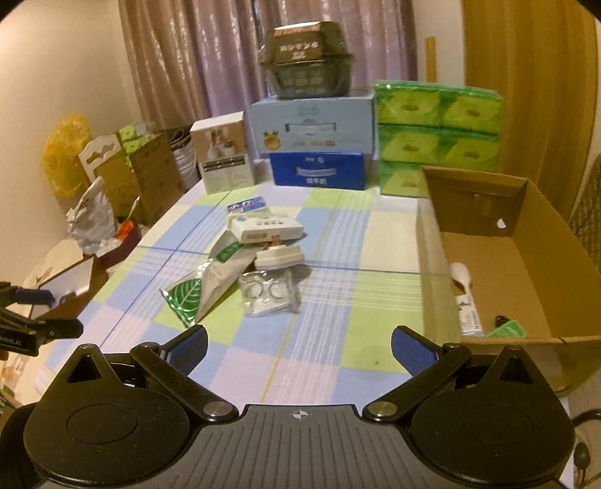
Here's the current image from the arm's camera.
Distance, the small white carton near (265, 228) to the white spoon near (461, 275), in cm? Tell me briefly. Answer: Going straight from the small white carton near (265, 228) to the white spoon near (461, 275) covers 31.6cm.
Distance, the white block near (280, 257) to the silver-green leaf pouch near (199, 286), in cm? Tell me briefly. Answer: Going straight from the white block near (280, 257) to the silver-green leaf pouch near (199, 286) covers 12.7cm.
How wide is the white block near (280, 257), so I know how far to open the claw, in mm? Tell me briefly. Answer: The real width of the white block near (280, 257) is roughly 33mm.
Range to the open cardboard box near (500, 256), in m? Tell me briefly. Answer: Seen from the camera, the open cardboard box near (500, 256) lies at a depth of 0.404m.
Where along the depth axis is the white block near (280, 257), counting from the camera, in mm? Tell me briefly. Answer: Seen from the camera, the white block near (280, 257) lies at a depth of 405mm.
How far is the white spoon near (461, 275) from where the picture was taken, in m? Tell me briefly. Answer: Seen from the camera, the white spoon near (461, 275) lies at a depth of 0.361m.
